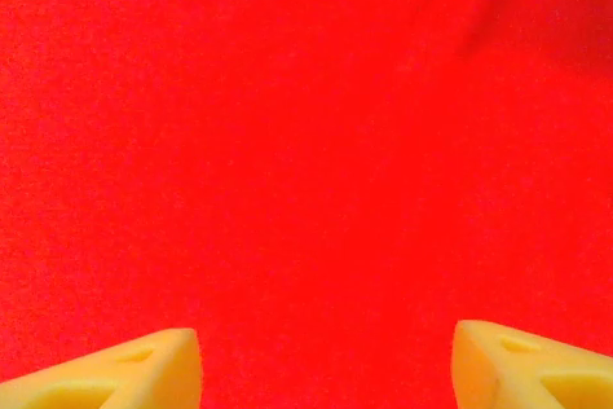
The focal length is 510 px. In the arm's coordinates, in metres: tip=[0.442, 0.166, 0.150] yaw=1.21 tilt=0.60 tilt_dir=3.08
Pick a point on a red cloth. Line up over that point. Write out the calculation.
Red cloth: at (313, 105)
Spot straight below the gripper: (382, 276)
Offset right in the image ~ -0.028 m
Offset up in the image ~ 0.076 m
Image right, in the arm's axes = (cos(yaw), sin(yaw)) = (cos(1.21), sin(1.21)) = (0.353, 0.936)
Image up, in the arm's axes = (-sin(yaw), cos(yaw)) = (-0.936, 0.353)
Move = offset right * image right + offset up * image up = -0.028 * (0.353, 0.936) + 0.076 * (-0.936, 0.353) = (-0.081, 0.001) m
New position = tip + move = (0.442, 0.166) + (-0.081, 0.001) = (0.361, 0.167) m
Distance to move = sqrt((-0.081)**2 + 0.001**2) = 0.081 m
Lined up before moving (within 0.02 m)? 0.081 >= 0.02, so no
